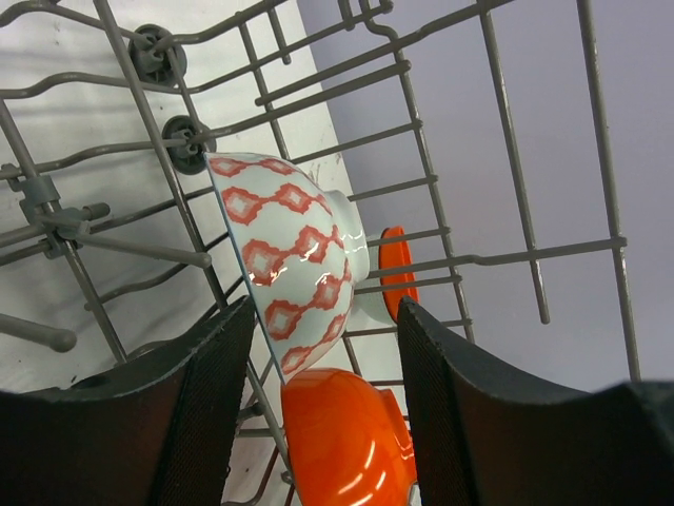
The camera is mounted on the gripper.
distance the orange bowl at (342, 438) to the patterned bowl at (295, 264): 0.102 meters
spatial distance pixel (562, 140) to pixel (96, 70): 0.473 meters
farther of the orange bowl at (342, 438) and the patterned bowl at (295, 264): The orange bowl
